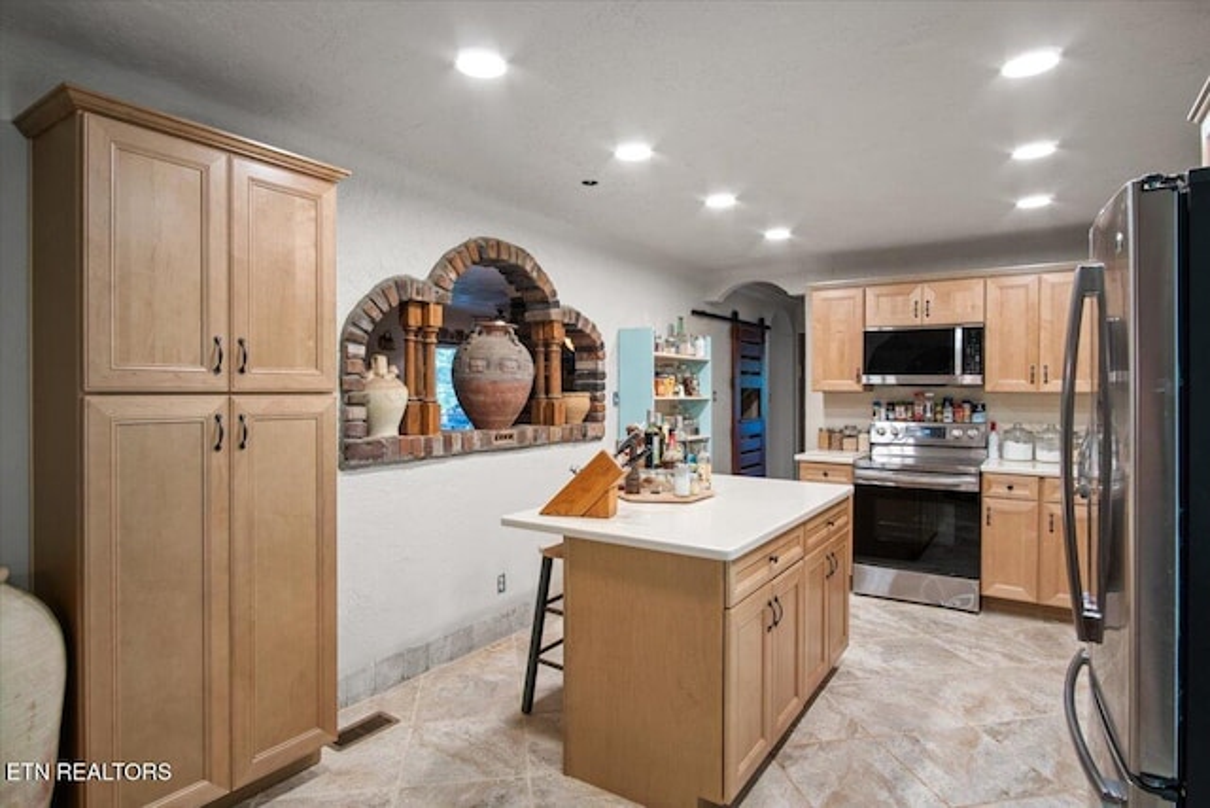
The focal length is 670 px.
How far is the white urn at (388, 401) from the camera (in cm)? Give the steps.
Edge pixels: (382, 354), (382, 438)
Real span: about 38.7 cm
Span in pixels = 438 - 354 = 84 px
Distance from the camera = focal length * real span / span in pixels = 670 * 38.7 / 84 = 308.7 cm
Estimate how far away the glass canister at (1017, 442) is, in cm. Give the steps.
Edge pixels: (1018, 423), (1018, 461)
Real span: about 26.3 cm
Span in pixels = 461 - 423 = 38 px
Distance from the camera = focal length * real span / span in pixels = 670 * 26.3 / 38 = 463.7 cm
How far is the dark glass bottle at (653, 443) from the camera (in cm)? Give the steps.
Edge pixels: (654, 411), (653, 468)
Real span: about 25.4 cm
Span in pixels = sqrt((654 - 653)^2 + (468 - 411)^2) = 57 px
Distance from the camera = focal length * real span / span in pixels = 670 * 25.4 / 57 = 298.6 cm
